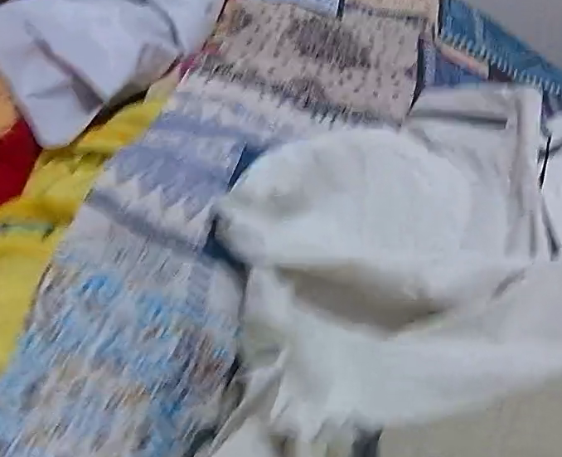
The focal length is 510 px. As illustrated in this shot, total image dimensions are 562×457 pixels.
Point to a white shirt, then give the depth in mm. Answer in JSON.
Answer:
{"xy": [97, 38], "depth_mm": 504}

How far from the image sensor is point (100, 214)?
310mm

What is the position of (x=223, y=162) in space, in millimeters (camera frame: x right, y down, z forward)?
(-43, -51, 385)

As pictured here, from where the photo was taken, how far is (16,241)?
29.0 cm

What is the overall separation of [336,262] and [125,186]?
151 millimetres

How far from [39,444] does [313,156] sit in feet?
0.89

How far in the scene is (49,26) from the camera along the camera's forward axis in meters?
0.48

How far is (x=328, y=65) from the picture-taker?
554 mm

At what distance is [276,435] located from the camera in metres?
0.20

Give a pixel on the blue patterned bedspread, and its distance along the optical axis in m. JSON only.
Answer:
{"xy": [130, 328], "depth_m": 0.256}

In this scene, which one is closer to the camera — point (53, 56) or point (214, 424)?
point (214, 424)

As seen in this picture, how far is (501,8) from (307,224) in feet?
4.42

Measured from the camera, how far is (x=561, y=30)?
4.328 ft

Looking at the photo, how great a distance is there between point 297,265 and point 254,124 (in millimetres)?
188

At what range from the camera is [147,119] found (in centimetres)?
43.6

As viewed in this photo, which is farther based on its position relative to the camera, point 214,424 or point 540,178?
point 540,178

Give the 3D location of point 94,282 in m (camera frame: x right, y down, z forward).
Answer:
(-0.102, 0.027, 0.265)

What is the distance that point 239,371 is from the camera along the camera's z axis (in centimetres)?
28.2

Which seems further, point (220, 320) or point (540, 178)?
point (540, 178)
